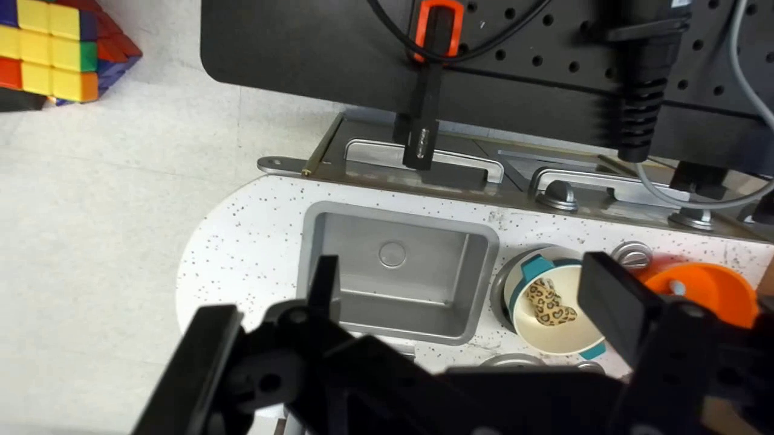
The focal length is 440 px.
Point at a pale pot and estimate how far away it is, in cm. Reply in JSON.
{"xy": [563, 339], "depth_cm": 58.2}
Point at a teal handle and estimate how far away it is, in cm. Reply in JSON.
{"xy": [535, 267], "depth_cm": 55.6}
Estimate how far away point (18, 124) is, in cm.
118.7
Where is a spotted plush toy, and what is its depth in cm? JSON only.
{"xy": [549, 306], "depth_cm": 57.6}
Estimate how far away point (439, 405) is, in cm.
7.5
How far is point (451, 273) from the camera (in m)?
0.671
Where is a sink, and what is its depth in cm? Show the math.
Position in the image: (423, 260)
Edge pixels: (299, 258), (488, 288)
Span in pixels = sqrt((488 - 299)^2 + (288 - 258)^2) = 191 px
True span: about 26.3 cm
Distance from the camera = focal length * true span / span in pixels = 440 * 26.3 / 191 = 60.6 cm
